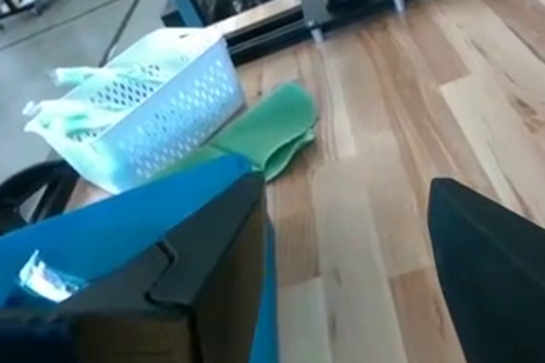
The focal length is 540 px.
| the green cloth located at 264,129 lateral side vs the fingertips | Left |
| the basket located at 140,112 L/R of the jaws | Left |
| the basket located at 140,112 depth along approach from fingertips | 0.377 m |
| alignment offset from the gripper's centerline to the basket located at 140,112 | 0.161 m to the left and 0.112 m down |
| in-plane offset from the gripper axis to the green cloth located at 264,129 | 0.049 m to the left and 0.137 m down |
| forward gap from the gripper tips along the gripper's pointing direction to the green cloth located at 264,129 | 0.398 m |
